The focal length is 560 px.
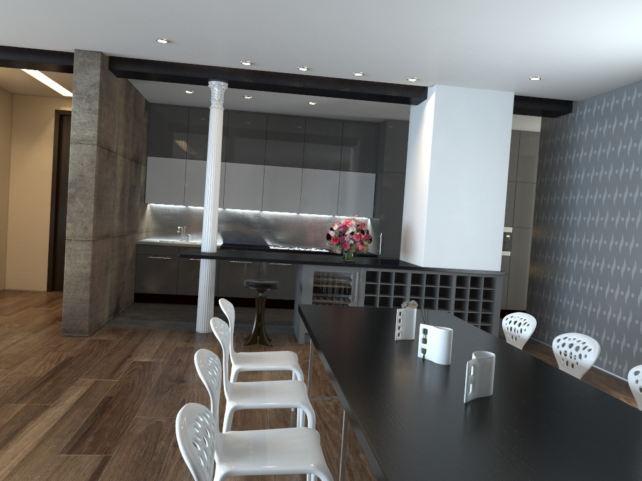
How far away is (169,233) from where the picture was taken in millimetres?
8932

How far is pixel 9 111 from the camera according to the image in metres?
8.33

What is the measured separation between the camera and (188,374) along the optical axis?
4802 mm

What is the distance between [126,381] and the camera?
4504 mm

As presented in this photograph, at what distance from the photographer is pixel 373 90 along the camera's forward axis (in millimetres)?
6436

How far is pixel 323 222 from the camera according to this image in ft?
30.3

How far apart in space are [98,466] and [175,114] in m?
6.40

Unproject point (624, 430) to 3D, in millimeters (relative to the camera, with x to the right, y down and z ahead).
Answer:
(1089, 683, 1997)

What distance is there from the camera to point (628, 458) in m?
1.75

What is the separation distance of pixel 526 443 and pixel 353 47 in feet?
13.5

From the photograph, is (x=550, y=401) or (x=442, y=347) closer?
(x=550, y=401)

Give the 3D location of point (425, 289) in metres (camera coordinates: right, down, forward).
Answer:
(1.26, 0.58, 6.69)

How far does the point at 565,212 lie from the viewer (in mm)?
6753

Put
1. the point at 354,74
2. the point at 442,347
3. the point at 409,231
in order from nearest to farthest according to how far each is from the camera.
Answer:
the point at 442,347
the point at 354,74
the point at 409,231

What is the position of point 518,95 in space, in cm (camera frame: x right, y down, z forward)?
(237, -174, 665)

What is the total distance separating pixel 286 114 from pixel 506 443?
24.6ft

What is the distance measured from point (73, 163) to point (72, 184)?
8.5 inches

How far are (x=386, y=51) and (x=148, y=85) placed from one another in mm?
3561

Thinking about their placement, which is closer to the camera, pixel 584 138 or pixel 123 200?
pixel 584 138

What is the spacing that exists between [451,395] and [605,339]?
438cm

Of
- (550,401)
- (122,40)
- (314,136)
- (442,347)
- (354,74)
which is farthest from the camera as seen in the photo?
(314,136)

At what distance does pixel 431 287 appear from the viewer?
21.8ft

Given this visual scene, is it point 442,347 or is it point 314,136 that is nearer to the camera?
point 442,347
